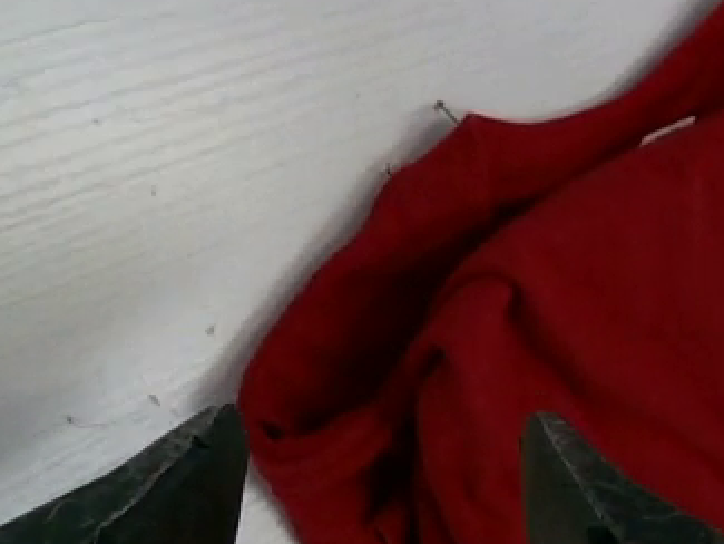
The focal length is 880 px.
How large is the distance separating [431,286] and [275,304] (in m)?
0.043

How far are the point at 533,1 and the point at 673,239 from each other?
8.2 centimetres

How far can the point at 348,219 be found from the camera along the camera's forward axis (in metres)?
0.229

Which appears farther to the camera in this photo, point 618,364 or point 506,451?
point 618,364

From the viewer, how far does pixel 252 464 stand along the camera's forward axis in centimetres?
21.5

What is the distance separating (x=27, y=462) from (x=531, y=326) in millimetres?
123

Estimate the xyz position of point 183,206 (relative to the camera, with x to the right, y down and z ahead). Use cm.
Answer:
(-4.1, -1.5, 20.4)

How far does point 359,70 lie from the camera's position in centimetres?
22.9

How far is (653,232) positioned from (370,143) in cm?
8.9

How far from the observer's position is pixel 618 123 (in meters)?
0.271

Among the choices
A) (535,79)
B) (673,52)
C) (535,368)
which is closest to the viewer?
(535,368)

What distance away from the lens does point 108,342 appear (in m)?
0.196

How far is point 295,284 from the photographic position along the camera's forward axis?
0.726 ft

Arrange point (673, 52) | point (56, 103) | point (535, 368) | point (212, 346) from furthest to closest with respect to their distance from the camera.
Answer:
point (673, 52) → point (535, 368) → point (212, 346) → point (56, 103)

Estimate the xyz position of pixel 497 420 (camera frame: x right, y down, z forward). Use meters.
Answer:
(0.033, 0.036, 0.211)

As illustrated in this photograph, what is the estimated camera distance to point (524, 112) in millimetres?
261

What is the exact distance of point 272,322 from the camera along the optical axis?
0.714 ft

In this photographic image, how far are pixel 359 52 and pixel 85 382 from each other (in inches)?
4.19

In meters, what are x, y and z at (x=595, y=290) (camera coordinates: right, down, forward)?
(0.065, 0.005, 0.240)

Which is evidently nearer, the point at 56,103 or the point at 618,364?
the point at 56,103

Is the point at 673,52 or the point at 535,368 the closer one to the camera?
the point at 535,368

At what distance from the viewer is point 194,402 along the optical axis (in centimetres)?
20.7

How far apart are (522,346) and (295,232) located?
0.212 ft
